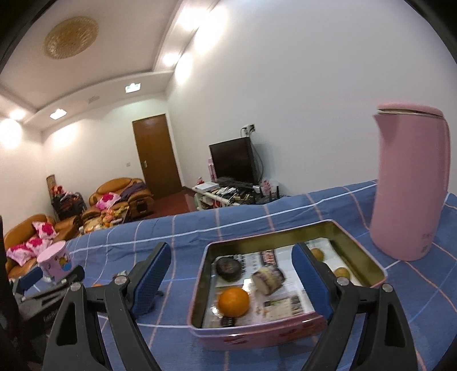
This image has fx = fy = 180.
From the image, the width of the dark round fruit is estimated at 3.7cm.
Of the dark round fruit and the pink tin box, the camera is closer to the pink tin box.
